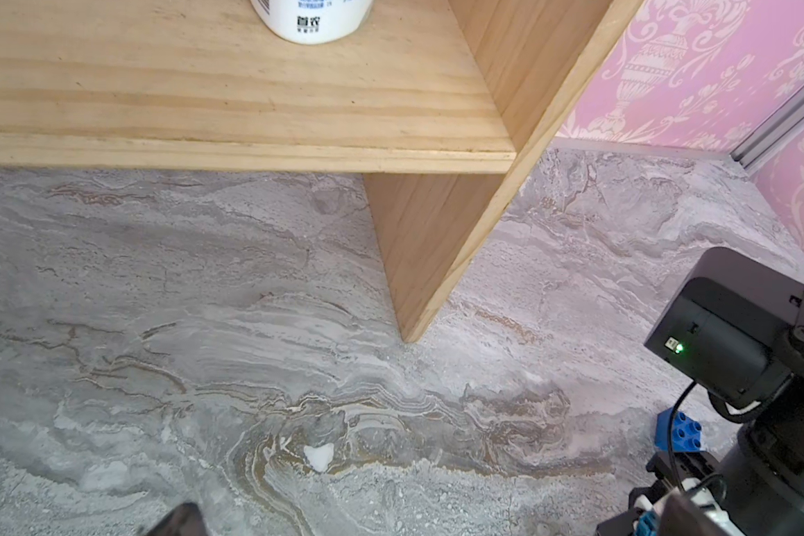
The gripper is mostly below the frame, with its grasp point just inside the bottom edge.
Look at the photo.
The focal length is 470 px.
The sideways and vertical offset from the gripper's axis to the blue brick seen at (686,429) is 23.1 cm to the right and 23.8 cm down.
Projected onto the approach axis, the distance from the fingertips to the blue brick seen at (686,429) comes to 25.2 cm.
